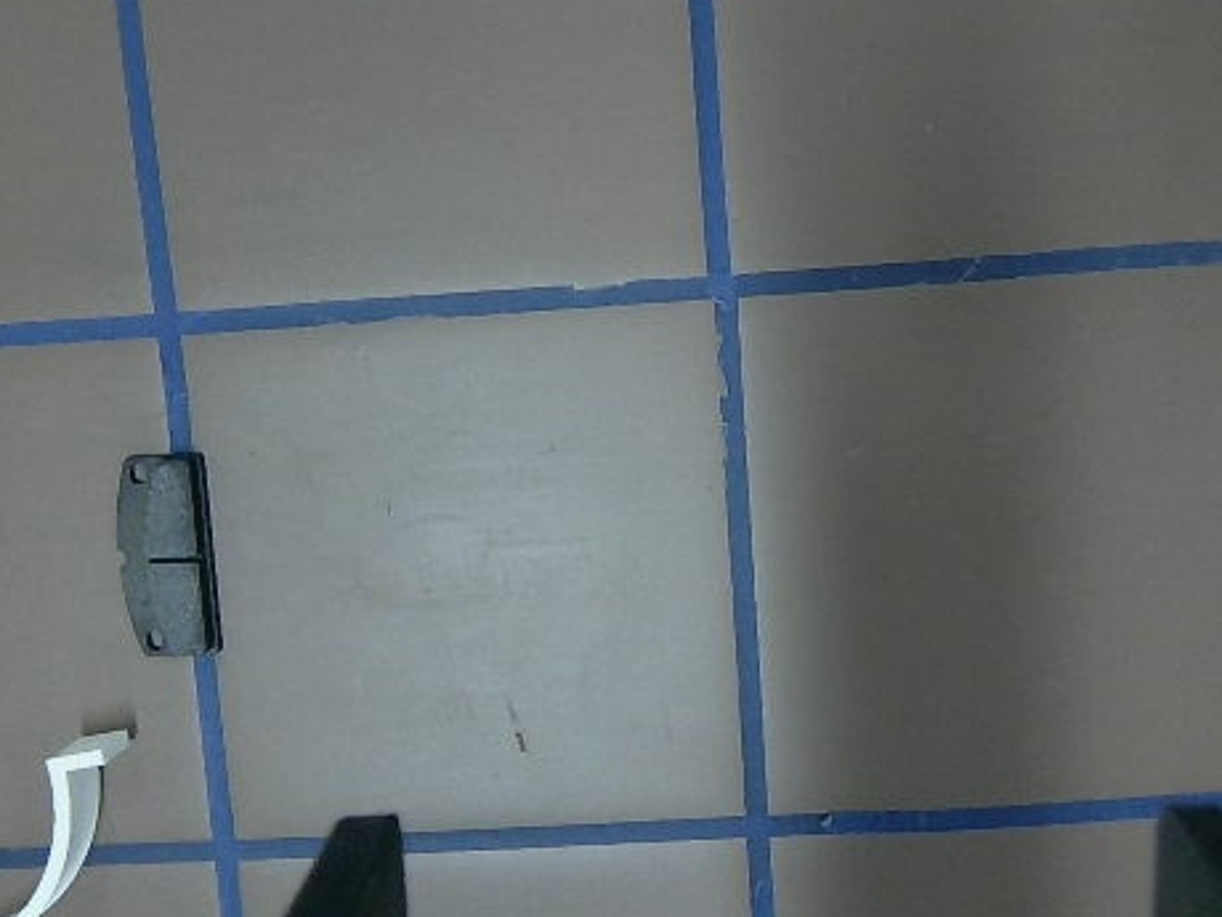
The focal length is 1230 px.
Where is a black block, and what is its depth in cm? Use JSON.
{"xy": [171, 551], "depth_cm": 53.2}
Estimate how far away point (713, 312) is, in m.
0.518
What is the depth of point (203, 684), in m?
0.546
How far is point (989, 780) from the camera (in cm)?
53.8
